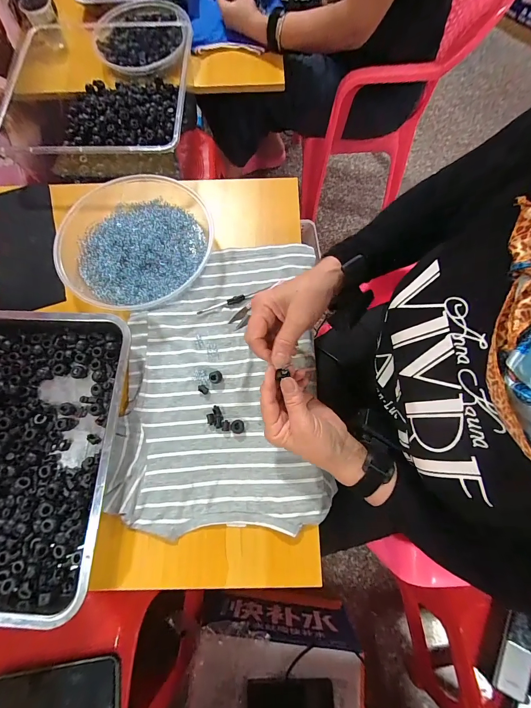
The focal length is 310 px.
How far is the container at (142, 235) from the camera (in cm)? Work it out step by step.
Edge pixels: (54, 243), (212, 243)
Real size: about 24.0 cm
Size in the image = 212 - 54 = 158 px
Distance = focal length * real size / size in the image = 310 * 24.0 / 158 = 47.1 cm
